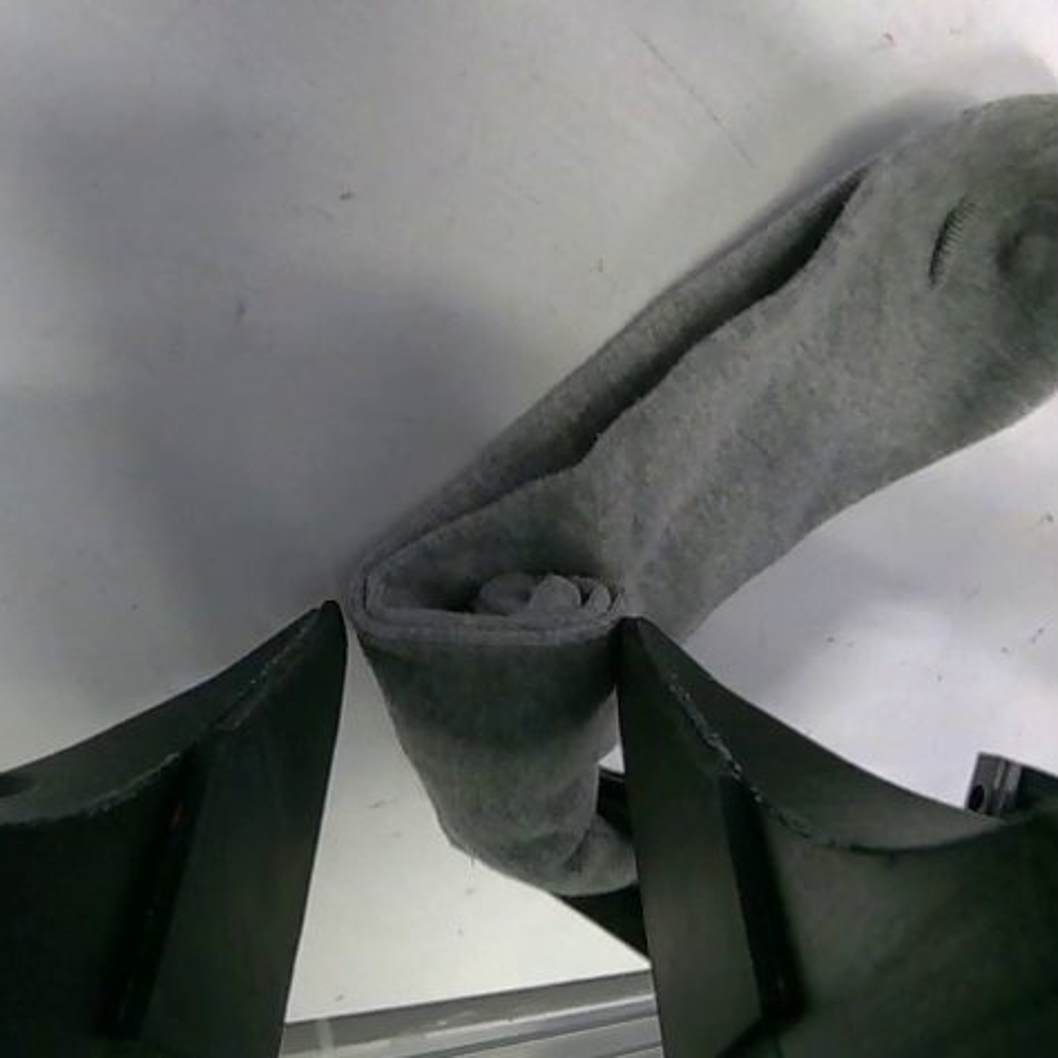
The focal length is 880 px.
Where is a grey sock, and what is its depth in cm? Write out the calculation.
Position in the image: (916, 304)
Opposite edges: (433, 797), (1042, 96)
Size in pixels = √((1042 - 433)² + (797 - 96)²) = 929 px
Actual size ≈ 15.9 cm
Depth = focal length · actual size / size in pixels = 880 · 15.9 / 929 = 15.1 cm
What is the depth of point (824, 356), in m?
0.164
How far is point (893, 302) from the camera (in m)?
0.163
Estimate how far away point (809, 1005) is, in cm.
6.0
